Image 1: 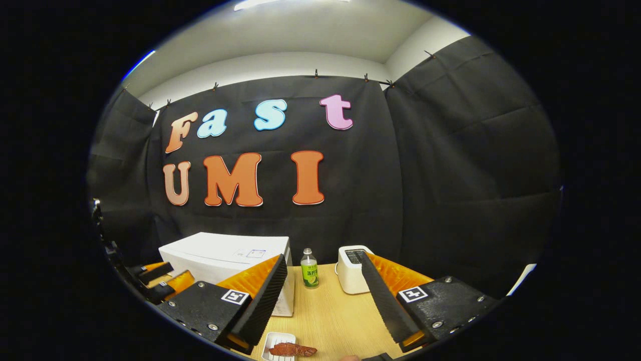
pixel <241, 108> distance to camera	0.79 m.
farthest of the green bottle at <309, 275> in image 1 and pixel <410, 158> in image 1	Pixel <410, 158> in image 1.
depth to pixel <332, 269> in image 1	0.67 m.
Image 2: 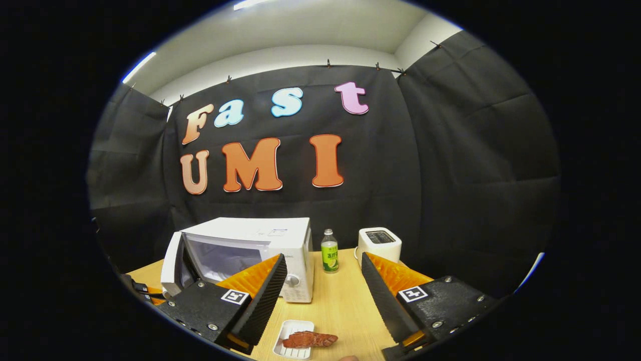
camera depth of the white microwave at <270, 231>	0.43 m.
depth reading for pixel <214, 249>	0.50 m.
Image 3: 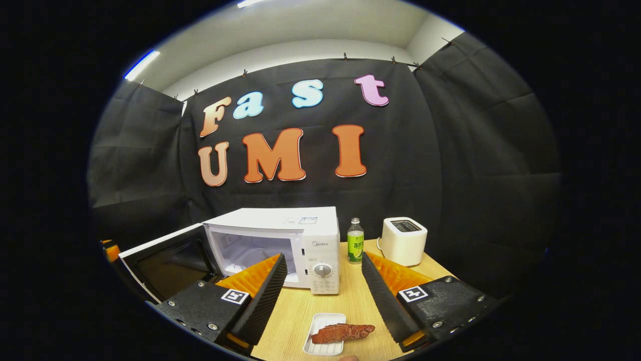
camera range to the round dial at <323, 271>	0.33 m.
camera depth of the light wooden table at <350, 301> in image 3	0.32 m.
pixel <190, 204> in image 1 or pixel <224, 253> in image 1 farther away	Pixel <190, 204> in image 1.
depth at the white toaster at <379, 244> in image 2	0.45 m.
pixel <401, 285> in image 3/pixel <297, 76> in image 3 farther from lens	Pixel <297, 76> in image 3.
